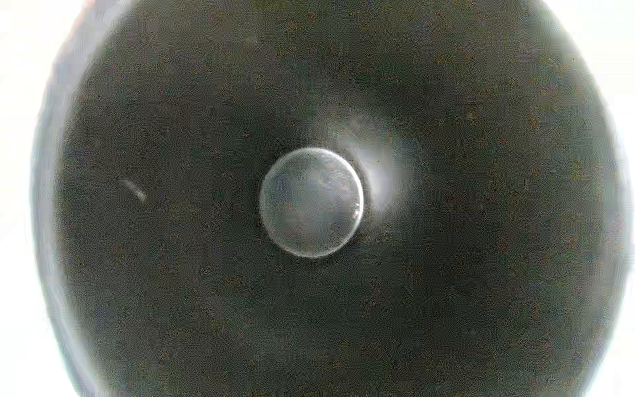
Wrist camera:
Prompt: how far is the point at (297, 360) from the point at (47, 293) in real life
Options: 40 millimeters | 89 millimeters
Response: 89 millimeters

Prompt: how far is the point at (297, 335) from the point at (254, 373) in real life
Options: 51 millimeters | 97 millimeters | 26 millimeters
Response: 26 millimeters

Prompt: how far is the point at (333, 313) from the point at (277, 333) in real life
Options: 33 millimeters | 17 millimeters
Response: 33 millimeters

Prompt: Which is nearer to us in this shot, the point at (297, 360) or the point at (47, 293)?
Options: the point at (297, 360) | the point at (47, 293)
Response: the point at (47, 293)

